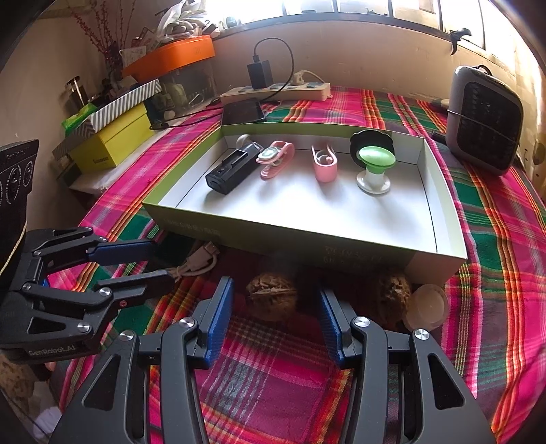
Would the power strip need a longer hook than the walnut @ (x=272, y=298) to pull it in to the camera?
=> Yes.
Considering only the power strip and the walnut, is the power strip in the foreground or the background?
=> The background.
